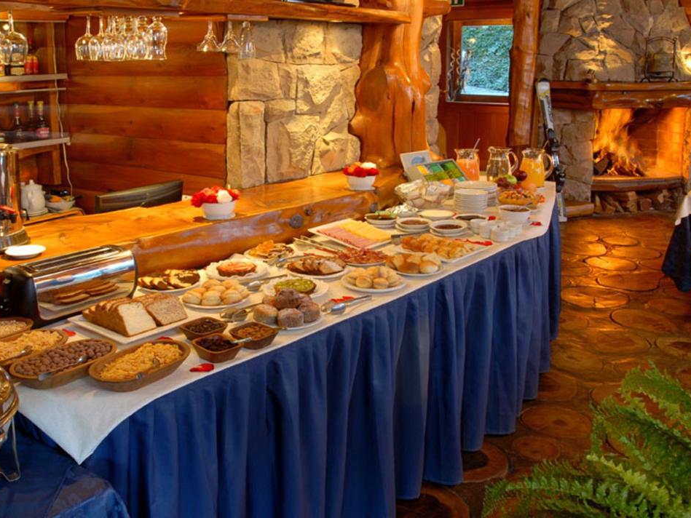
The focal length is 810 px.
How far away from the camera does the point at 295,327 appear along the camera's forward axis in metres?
2.60

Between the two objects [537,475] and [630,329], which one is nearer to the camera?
[537,475]

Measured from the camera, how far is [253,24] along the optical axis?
13.5ft

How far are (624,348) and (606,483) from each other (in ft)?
13.0

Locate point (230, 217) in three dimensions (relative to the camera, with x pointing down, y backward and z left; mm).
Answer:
(-177, -3487, 495)

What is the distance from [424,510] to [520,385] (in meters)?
1.01

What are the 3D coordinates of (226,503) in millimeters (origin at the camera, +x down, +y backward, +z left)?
(689, -2283, 335)

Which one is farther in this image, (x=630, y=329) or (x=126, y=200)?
(x=630, y=329)

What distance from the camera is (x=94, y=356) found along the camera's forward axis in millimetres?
2274

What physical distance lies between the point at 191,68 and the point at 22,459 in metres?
2.61

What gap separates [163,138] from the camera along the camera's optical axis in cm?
448

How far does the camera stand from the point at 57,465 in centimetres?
198

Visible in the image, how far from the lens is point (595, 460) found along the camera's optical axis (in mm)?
1208

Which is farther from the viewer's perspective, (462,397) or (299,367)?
(462,397)

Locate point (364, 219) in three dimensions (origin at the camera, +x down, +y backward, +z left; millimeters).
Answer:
(-214, -4397, -101)

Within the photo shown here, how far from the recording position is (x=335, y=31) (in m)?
4.75

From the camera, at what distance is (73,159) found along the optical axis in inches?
203

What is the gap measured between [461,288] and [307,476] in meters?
1.12

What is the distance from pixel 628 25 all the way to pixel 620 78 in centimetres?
66

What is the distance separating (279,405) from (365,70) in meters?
3.03

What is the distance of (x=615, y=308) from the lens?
5.58m

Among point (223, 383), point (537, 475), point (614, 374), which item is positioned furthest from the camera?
point (614, 374)

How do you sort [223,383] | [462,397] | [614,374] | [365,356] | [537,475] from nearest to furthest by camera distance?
1. [537,475]
2. [223,383]
3. [365,356]
4. [462,397]
5. [614,374]
